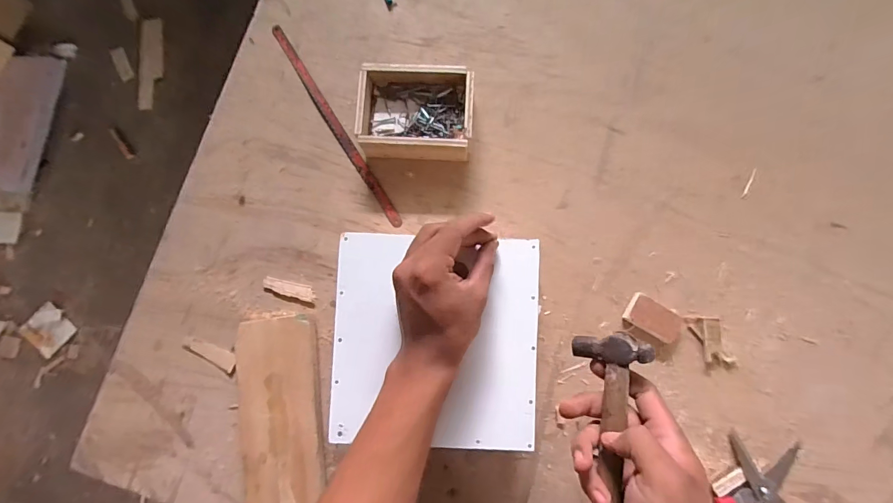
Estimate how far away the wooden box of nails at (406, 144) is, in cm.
46.1
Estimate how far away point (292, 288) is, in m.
0.46
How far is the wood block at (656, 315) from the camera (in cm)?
42.8
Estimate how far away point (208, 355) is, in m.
0.45
